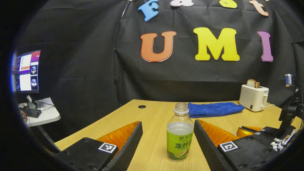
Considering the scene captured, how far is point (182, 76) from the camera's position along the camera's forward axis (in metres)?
0.632

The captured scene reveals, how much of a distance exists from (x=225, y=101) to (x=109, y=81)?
0.856 metres

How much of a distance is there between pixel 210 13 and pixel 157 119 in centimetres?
87.2

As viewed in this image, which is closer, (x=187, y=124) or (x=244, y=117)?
(x=187, y=124)

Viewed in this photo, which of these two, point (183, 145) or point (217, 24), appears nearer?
point (183, 145)

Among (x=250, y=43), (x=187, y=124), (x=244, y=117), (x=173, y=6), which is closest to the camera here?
(x=187, y=124)

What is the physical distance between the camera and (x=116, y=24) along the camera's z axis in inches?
28.78

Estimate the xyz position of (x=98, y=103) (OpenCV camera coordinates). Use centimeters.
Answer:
(-39.7, 15.0, 67.6)

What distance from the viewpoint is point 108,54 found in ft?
2.369

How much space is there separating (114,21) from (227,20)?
3.080ft

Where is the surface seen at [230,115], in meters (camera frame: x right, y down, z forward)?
(0.375, 0.178, 0.371)

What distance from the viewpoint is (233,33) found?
1.473 ft

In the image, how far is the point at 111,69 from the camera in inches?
29.58

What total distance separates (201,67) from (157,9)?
27.24 inches

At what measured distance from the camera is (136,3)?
2.399ft

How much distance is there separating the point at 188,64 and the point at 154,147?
557mm

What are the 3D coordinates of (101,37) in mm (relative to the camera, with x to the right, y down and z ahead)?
(-412, -408, 647)

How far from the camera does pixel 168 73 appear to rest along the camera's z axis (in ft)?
2.180

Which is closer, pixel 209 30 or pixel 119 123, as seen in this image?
pixel 119 123

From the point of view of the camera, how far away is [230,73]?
1.676ft

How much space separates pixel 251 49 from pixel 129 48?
93.1cm

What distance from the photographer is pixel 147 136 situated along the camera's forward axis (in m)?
0.313

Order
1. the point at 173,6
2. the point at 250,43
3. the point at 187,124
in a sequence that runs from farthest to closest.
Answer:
the point at 173,6, the point at 250,43, the point at 187,124
